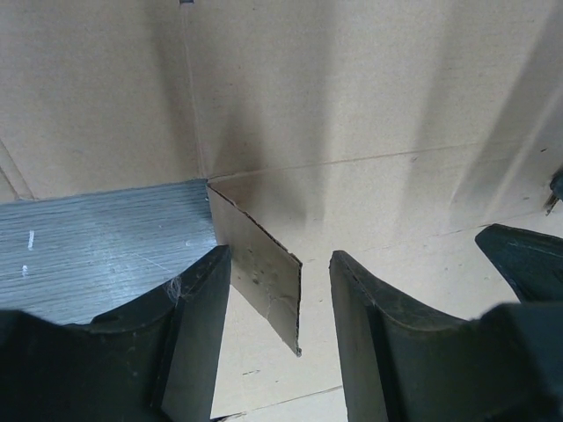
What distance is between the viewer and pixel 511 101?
5.89 inches

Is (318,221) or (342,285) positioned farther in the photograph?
(318,221)

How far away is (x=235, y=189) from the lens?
14.1 cm

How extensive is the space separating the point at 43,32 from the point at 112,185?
51 mm

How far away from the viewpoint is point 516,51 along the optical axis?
0.13m

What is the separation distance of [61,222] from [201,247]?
5.6cm

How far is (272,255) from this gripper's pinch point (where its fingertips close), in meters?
0.03

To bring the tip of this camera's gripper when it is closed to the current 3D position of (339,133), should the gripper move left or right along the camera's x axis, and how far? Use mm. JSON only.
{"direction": "right", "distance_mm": 25}

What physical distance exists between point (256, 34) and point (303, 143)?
44mm

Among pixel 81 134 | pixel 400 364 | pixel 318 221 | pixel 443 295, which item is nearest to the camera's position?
pixel 400 364

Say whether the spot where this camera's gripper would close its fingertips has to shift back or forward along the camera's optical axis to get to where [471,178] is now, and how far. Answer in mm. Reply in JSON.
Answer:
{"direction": "forward", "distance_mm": 26}

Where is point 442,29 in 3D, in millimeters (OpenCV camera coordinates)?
(57, -65, 120)

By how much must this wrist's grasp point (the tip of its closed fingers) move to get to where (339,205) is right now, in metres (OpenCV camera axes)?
(0.029, -0.020, 0.013)

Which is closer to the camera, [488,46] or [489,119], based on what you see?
[488,46]

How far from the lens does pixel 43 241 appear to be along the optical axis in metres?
0.13

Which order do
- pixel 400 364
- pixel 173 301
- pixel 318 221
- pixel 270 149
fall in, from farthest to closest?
pixel 318 221 > pixel 270 149 > pixel 173 301 > pixel 400 364

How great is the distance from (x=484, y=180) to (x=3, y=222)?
8.50 inches

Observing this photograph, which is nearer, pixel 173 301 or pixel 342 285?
pixel 173 301

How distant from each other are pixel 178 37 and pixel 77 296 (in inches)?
4.89

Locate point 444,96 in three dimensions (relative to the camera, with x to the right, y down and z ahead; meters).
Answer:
(0.066, -0.047, 0.139)

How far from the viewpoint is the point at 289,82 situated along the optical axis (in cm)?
11.8

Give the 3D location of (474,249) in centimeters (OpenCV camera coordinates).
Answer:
(12.5, 2.4, 22.2)

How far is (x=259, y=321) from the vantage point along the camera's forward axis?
0.21m

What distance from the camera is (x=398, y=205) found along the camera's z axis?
6.85 inches

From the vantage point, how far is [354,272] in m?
0.11

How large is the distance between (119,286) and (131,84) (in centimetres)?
9.6

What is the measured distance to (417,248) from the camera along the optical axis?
0.668 feet
